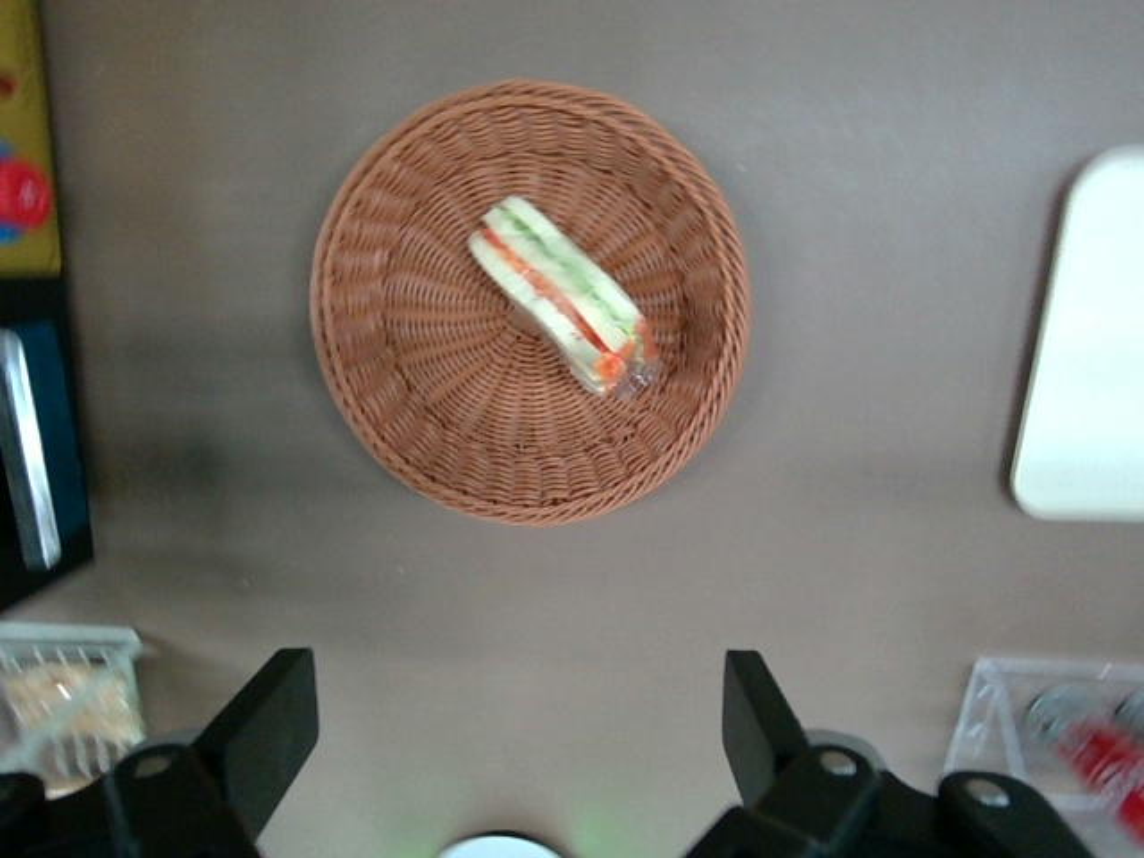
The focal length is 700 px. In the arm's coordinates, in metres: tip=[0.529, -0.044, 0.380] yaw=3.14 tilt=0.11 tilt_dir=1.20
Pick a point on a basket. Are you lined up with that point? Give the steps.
Basket: at (447, 383)
Spot straight below the gripper: (575, 380)
Offset right in the picture ≈ -0.096 m
Offset up in the picture ≈ -0.002 m
Picture right, in the arm's axes = (cos(yaw), sin(yaw)) = (cos(3.14), sin(3.14)) = (-1.000, 0.002)
Picture up, in the arm's axes = (-sin(yaw), cos(yaw)) = (-0.002, -1.000)
Move = offset right * picture right + offset up * picture up = -0.096 * (-1.000, 0.002) + (-0.002) * (-0.002, -1.000) = (0.096, 0.002) m
Target = tip + move = (0.529, -0.044) + (0.096, 0.002) = (0.625, -0.042) m
Distance to move = sqrt(0.096^2 + 0.002^2) = 0.096 m
Lined up (within 0.02 m)? 0.096 >= 0.02, so no
